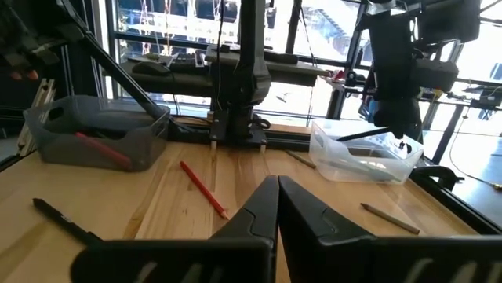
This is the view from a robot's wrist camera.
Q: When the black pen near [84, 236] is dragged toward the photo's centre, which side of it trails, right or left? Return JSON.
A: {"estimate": "left"}
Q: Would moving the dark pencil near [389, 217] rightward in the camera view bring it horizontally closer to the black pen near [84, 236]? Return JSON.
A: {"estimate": "no"}
